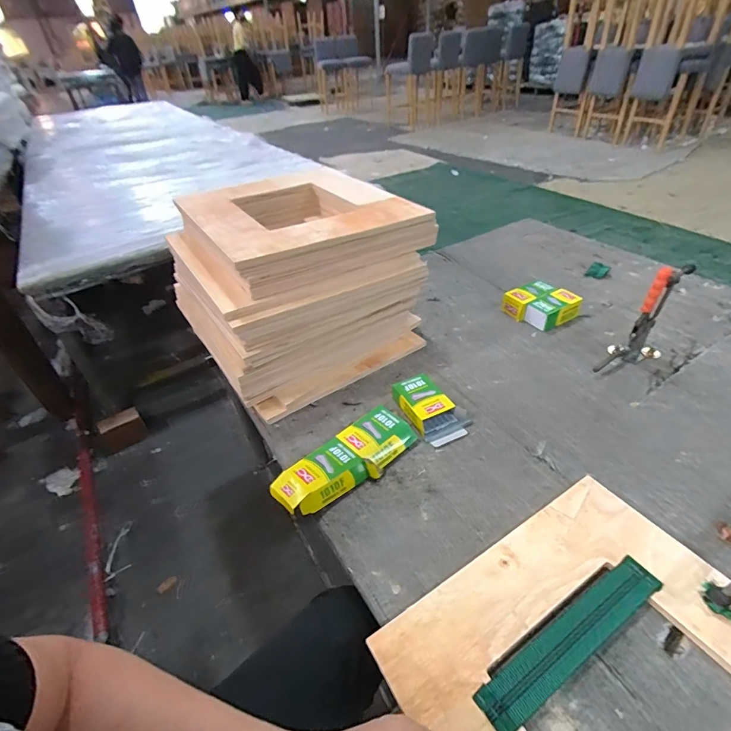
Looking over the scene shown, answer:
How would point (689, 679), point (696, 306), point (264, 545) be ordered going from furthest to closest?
point (264, 545) > point (696, 306) > point (689, 679)

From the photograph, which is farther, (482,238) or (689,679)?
(482,238)

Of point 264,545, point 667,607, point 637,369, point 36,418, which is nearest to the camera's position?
point 667,607

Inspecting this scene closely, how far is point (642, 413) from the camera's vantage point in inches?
30.44

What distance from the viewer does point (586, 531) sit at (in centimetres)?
59.1

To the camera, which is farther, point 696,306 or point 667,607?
point 696,306

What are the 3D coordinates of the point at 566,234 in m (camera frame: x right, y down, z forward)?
(0.659, -0.430, 1.373)

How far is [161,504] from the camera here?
1310mm

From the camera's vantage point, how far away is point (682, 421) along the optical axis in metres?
0.748

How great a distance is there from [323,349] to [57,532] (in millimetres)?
1084

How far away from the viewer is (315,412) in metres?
0.823

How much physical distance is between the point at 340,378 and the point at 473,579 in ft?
1.489

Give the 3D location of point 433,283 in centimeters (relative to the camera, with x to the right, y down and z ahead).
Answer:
(19.1, -22.9, 117.1)

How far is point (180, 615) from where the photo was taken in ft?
3.424

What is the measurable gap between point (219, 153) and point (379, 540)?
7.266 ft

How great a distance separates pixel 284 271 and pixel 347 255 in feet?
0.406

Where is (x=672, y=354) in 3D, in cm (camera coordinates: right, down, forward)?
(65.7, -2.4, 89.5)

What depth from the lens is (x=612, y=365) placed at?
87.5 centimetres

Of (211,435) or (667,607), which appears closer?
(667,607)

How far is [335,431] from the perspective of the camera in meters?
0.780

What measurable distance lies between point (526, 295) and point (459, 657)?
78.0 centimetres

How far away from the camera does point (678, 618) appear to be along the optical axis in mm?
501

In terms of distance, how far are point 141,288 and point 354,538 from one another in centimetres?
214.3
